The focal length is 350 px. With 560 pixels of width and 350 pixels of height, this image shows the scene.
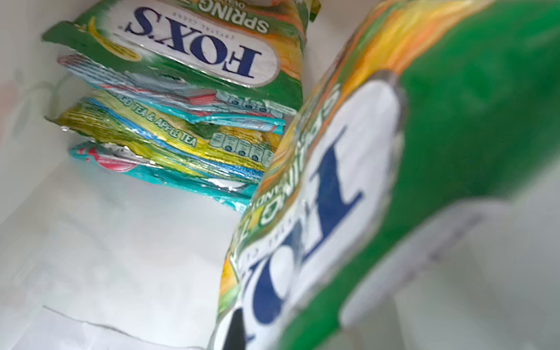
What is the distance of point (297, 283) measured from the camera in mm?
68

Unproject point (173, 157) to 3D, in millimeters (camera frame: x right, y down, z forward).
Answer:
(-67, -11, 217)

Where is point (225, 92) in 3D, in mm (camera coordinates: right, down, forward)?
(-33, -46, 200)

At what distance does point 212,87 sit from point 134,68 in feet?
0.15

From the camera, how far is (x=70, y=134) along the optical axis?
218 mm

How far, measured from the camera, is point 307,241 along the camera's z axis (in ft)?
0.23

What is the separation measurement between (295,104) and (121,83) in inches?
4.04

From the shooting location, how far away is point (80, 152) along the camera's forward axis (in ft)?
0.73

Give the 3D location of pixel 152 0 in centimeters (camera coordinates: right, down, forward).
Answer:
(-7.8, -9.9, 19.7)

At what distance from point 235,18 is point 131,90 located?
7.7 centimetres

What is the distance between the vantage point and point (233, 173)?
0.728ft

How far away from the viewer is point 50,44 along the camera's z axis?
0.568ft

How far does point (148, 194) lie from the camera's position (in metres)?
0.24

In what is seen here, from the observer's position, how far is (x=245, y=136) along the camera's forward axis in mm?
228

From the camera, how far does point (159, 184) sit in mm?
223

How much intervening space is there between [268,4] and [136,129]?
12.0 centimetres
